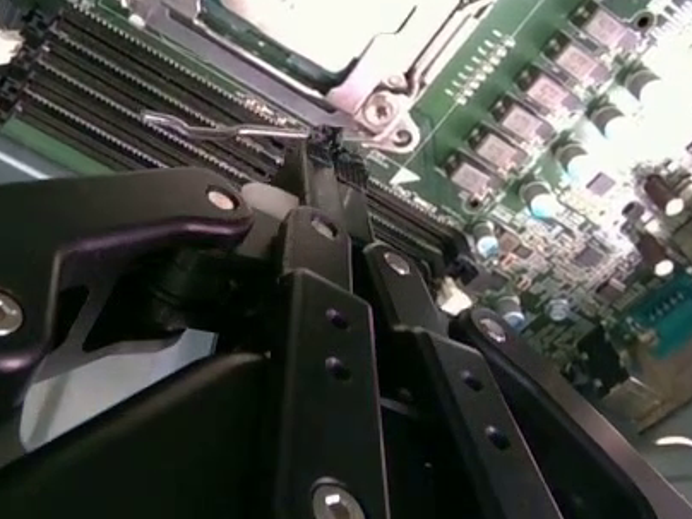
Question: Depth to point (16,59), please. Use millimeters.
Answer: Close to 164 mm.

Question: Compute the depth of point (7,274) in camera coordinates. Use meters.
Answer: Its depth is about 0.072 m.

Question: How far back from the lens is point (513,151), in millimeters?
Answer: About 194 mm.

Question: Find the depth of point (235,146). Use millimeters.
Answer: Roughly 192 mm from the viewpoint.

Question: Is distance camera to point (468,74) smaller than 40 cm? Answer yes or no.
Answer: Yes

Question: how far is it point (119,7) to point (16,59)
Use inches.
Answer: They're about 1.2 in apart.

